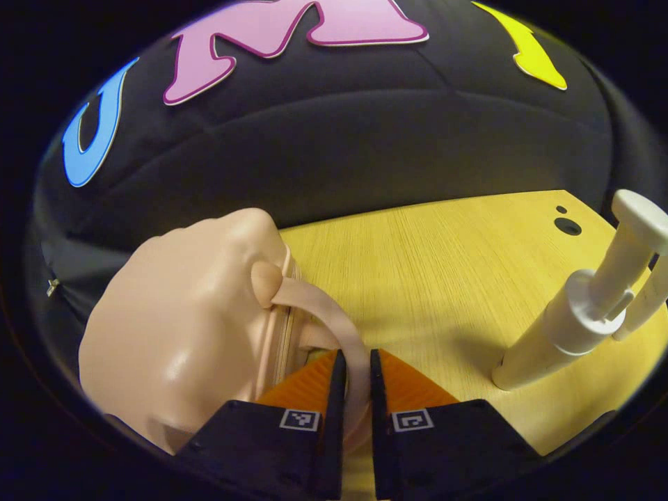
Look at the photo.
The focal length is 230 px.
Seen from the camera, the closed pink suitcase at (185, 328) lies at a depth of 103 mm.
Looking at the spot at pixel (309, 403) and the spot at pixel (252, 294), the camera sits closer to the spot at pixel (309, 403).
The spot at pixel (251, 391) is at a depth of 108 mm.
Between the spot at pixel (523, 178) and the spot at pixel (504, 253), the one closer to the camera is the spot at pixel (504, 253).
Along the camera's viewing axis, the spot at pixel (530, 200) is 302 mm out.
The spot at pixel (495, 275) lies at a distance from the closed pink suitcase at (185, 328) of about 317 mm.
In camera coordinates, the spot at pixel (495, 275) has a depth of 230 mm.
